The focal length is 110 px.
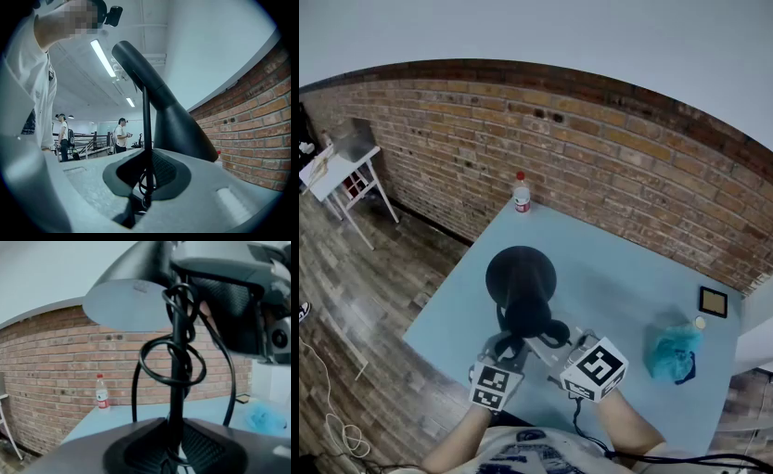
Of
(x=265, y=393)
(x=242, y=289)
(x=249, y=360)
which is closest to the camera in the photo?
(x=242, y=289)

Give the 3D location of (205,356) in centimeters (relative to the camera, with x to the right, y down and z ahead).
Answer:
(41.0, -1.0, 67.6)

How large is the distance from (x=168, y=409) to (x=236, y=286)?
0.647 meters

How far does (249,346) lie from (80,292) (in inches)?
30.89

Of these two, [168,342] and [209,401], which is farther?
[209,401]

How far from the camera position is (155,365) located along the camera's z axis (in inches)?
27.19

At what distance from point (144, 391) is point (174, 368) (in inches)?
24.97

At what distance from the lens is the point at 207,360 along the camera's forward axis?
0.674 metres

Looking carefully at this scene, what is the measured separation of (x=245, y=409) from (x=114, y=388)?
0.824 m

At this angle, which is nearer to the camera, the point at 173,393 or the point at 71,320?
the point at 173,393

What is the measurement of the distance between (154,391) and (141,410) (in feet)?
0.482

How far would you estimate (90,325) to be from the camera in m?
0.710

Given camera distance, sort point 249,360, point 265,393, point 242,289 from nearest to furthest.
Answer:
point 242,289
point 265,393
point 249,360

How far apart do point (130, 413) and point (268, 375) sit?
3.326ft

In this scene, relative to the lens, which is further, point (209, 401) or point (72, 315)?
point (72, 315)

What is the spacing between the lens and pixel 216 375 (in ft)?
2.202

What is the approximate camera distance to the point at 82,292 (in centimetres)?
57.1

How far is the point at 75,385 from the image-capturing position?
2.349 feet

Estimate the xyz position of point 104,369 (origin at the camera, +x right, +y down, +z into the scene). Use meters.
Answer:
(-0.264, 0.077, 0.707)

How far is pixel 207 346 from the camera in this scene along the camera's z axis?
2.221 feet

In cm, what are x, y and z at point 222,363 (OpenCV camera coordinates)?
(56.2, 3.5, 67.0)

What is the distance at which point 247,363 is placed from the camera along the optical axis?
66.0 cm

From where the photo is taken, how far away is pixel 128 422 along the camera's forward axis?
0.491 m
